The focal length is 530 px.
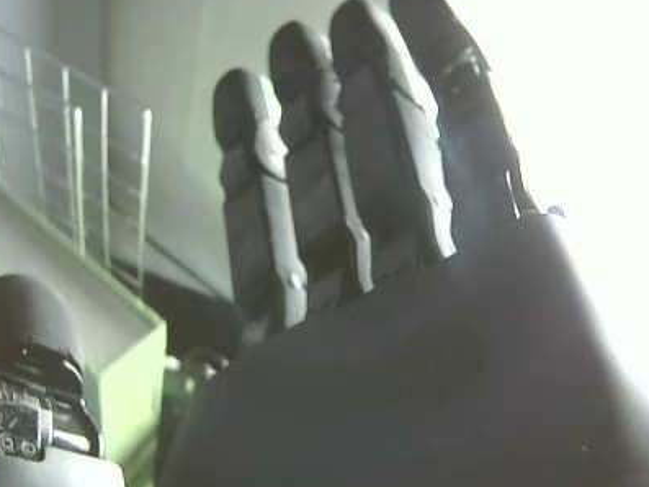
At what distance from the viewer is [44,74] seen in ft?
1.257

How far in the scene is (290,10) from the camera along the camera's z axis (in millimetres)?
398

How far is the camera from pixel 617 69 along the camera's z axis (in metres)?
0.381

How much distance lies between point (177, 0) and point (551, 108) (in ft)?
1.006

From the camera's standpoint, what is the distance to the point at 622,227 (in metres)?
0.461

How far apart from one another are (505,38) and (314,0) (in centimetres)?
14.6

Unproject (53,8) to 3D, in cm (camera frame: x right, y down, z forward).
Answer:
(-19.3, -16.6, 36.4)

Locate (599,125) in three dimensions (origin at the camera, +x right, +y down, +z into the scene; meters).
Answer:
(0.215, -0.093, 0.409)

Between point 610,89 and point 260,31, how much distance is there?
0.272 meters

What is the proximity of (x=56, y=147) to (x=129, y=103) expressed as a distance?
7.5 cm

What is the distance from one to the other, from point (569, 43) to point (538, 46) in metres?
0.021

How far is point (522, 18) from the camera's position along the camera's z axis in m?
0.372

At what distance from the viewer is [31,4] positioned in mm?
346

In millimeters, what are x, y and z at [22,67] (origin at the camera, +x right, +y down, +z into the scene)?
(-210, -122, 360)

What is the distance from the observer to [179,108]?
46.6 cm

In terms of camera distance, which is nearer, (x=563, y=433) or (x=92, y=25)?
(x=563, y=433)

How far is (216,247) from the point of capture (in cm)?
56.2

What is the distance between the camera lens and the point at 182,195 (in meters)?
0.526

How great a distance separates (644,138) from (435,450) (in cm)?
43.0
